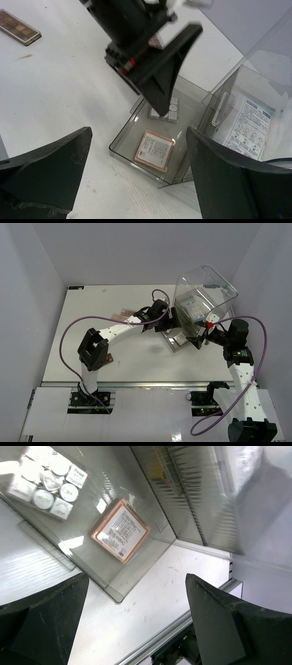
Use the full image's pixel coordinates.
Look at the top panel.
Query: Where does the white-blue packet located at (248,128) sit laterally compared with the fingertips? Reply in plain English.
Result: 167 mm right to line up with the white-blue packet located at (248,128).
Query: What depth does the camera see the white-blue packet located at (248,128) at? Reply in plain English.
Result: It's 278 mm away.
